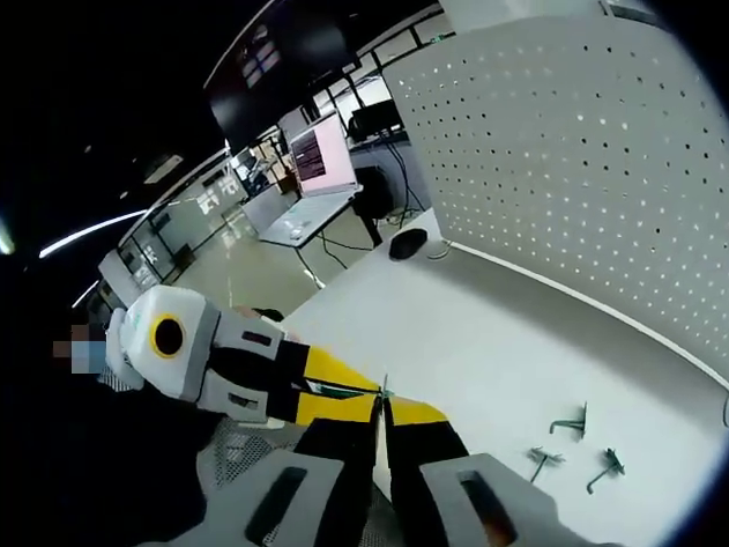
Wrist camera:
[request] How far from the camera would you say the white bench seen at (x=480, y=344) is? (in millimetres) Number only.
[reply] 297
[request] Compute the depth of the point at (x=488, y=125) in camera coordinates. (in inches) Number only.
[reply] 9.4
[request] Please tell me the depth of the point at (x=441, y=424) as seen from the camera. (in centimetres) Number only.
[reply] 7.2
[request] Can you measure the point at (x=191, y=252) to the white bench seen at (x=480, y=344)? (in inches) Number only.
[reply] 262.5
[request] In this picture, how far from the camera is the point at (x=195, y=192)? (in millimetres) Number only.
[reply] 4759
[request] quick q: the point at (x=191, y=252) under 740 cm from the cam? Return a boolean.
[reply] True
